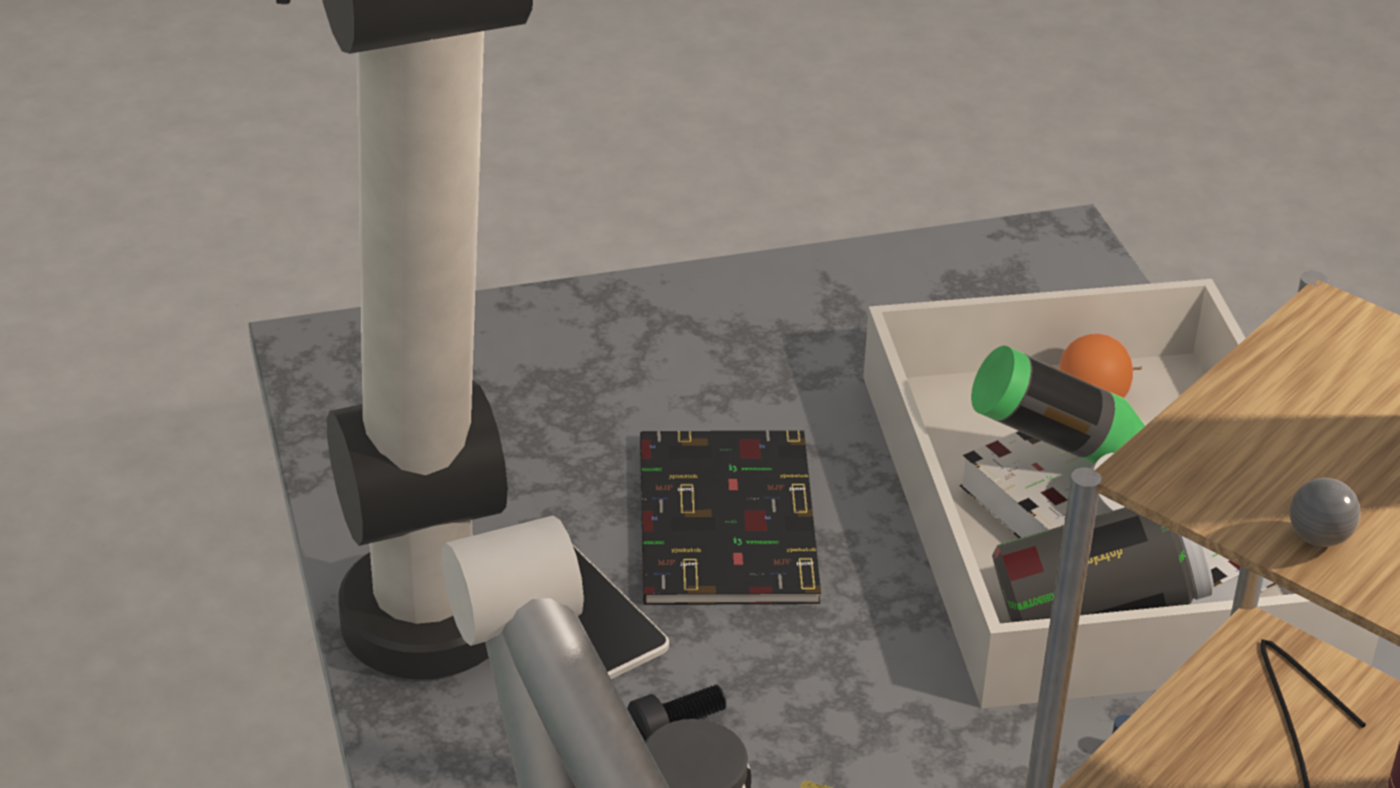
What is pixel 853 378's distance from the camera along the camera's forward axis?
211.4cm

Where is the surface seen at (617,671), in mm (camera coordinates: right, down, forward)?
(-61, 204, 1818)

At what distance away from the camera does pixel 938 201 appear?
147.85 inches

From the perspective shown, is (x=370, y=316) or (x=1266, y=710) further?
(x=370, y=316)

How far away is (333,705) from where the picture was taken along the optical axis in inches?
70.69

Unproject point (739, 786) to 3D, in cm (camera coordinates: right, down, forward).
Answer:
(2.6, 25.6, 161.2)

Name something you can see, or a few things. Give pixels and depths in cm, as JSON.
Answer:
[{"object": "ball", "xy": [1324, 512], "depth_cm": 117.9}, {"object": "book", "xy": [727, 518], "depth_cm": 194.8}]

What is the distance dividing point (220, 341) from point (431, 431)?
181.8 cm

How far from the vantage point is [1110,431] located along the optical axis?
190.9cm

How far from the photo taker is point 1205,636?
1.80 meters

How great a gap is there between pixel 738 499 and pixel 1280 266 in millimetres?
1883

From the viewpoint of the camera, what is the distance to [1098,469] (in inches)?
48.97

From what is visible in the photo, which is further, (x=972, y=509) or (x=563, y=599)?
(x=972, y=509)

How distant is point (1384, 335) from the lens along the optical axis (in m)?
1.34

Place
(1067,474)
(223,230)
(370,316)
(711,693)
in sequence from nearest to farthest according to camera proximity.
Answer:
(370,316) → (711,693) → (1067,474) → (223,230)

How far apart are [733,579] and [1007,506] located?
0.752 feet

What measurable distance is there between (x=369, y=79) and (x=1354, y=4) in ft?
10.30

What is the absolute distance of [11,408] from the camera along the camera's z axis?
331.0cm
